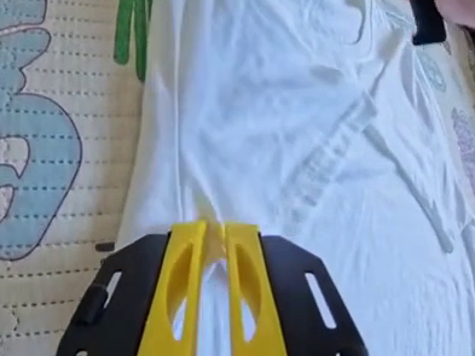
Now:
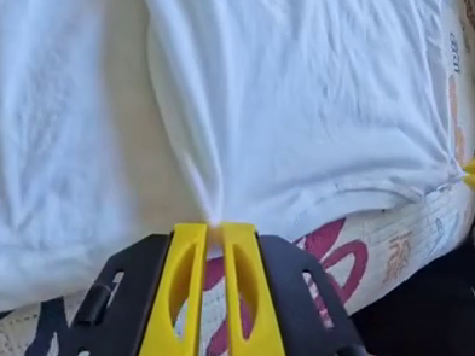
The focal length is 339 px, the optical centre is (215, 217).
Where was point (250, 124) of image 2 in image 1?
out of view
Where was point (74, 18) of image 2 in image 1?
out of view
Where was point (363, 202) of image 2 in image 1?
out of view
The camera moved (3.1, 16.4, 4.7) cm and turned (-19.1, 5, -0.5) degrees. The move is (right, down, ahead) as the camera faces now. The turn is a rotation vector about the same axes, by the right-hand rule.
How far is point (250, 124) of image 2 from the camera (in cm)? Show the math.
Same point in image 1: out of view, so can't triangulate
Estimated depth: about 19.3 cm
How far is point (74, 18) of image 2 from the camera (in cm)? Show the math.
Same point in image 1: out of view, so can't triangulate
Estimated depth: about 13.1 cm
